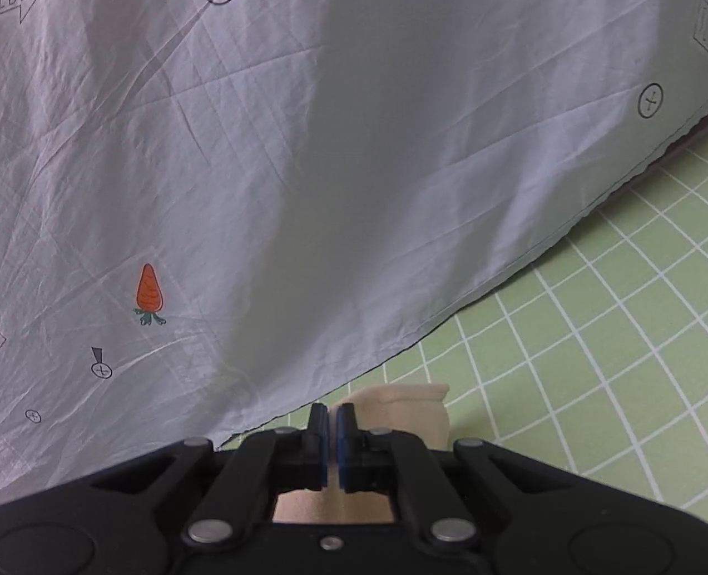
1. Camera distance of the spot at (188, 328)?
14.6 in.
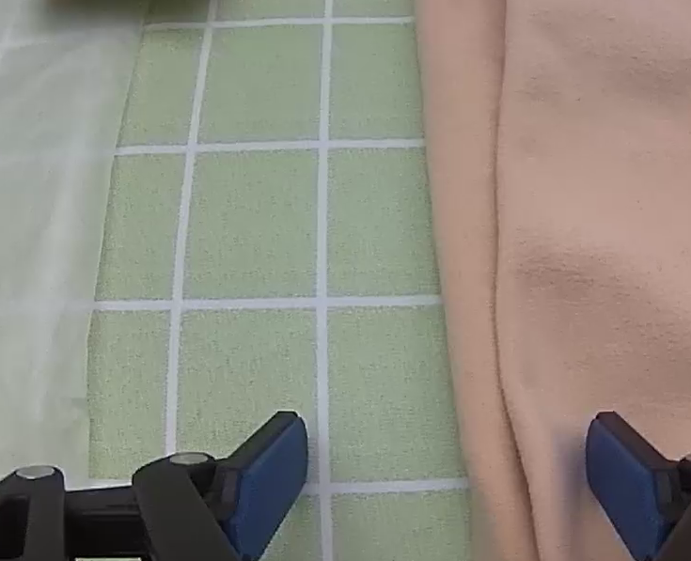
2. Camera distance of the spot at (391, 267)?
7.3 in.
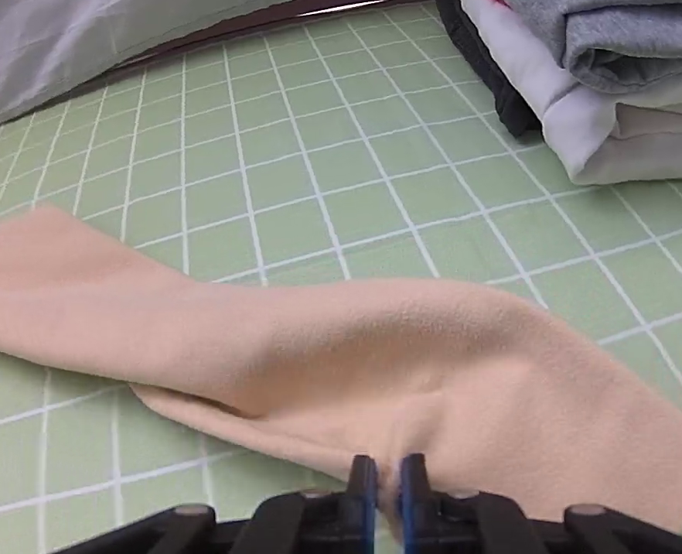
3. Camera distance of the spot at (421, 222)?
11.3 in.
